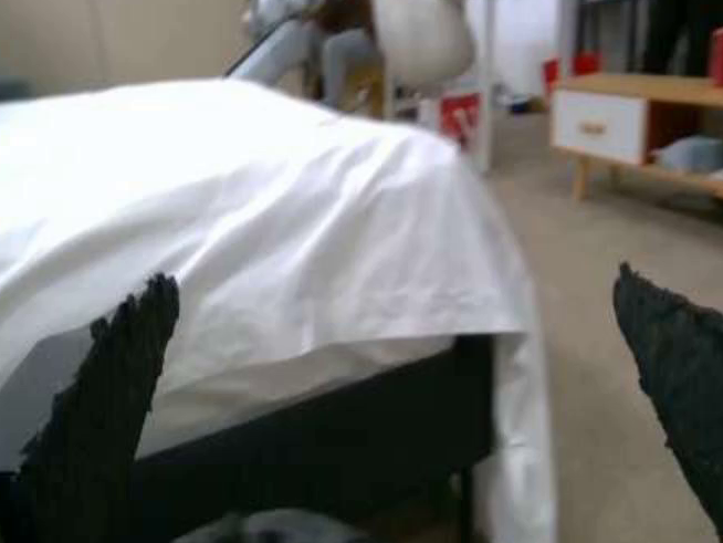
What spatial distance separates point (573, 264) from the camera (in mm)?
1751

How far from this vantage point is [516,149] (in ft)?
10.008

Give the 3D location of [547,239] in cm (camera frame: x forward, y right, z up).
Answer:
(194.8, 67.3, 8.6)

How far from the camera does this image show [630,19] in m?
3.898

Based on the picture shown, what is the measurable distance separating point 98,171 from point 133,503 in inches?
10.81

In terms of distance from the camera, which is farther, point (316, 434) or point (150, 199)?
point (316, 434)

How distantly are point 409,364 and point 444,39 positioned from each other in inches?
96.44

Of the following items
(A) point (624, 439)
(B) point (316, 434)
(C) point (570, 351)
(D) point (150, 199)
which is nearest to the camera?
(D) point (150, 199)

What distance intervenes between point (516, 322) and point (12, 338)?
20.35 inches

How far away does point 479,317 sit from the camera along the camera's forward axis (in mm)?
615

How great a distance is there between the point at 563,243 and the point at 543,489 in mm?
1286

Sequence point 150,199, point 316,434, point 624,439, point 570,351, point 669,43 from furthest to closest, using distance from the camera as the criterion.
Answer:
point 669,43
point 570,351
point 624,439
point 316,434
point 150,199

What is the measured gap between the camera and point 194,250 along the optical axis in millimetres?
512

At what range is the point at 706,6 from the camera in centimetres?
232.8

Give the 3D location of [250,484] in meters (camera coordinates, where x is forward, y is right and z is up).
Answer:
(0.634, -0.131, -0.191)

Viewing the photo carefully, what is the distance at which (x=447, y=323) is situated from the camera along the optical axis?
60.1 cm

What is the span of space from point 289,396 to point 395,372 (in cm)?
13.3

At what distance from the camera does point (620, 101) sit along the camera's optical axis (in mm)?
1956

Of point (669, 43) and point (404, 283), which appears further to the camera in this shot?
point (669, 43)

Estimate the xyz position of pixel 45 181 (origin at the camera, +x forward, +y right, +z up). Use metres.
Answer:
(0.497, -0.292, 0.062)

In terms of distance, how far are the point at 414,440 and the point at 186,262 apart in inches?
13.68

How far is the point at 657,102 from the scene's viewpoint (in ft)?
6.179
